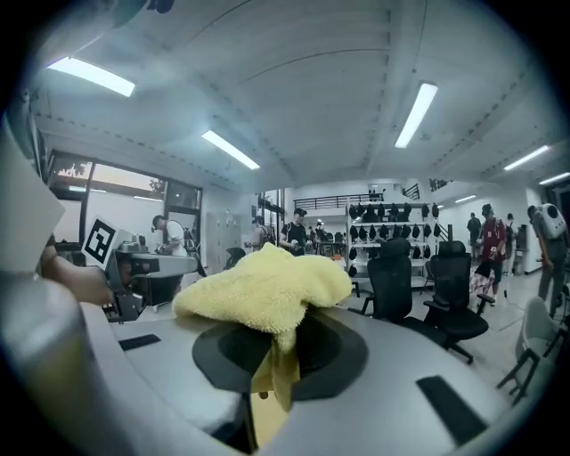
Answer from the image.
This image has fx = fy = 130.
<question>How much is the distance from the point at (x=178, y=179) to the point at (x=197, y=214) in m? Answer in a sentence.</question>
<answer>The direct distance between the point at (x=178, y=179) and the point at (x=197, y=214) works out to 1.01 m.</answer>
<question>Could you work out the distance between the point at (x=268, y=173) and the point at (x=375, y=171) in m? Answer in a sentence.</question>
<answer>The direct distance between the point at (x=268, y=173) and the point at (x=375, y=171) works out to 2.78 m.</answer>
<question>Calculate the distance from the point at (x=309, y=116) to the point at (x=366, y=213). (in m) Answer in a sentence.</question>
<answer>From the point at (x=309, y=116) to the point at (x=366, y=213) it is 2.05 m.</answer>
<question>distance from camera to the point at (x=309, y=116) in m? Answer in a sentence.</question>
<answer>The range from the camera to the point at (x=309, y=116) is 1.57 m.</answer>
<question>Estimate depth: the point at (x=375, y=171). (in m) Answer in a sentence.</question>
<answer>The depth of the point at (x=375, y=171) is 2.90 m.</answer>
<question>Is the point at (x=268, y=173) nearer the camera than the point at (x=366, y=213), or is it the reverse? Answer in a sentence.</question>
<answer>Of the point at (x=268, y=173) and the point at (x=366, y=213), nearest the camera position is the point at (x=366, y=213).</answer>
